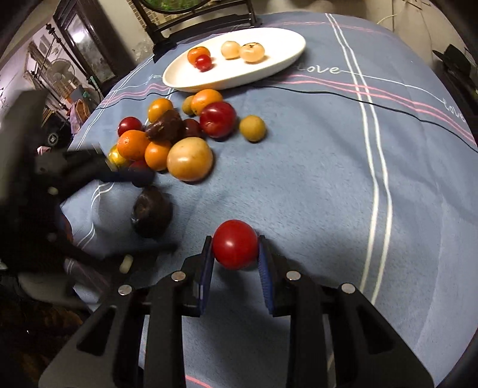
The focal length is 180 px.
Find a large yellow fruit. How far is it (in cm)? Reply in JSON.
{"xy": [189, 159], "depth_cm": 15.5}
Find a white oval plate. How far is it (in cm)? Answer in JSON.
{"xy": [269, 65], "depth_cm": 17.9}
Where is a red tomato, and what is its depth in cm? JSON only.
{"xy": [234, 247], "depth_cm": 10.0}
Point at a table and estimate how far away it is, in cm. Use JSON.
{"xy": [328, 178], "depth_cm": 13.5}
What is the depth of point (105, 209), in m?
0.196
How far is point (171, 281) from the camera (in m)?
0.070
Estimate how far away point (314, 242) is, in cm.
11.9
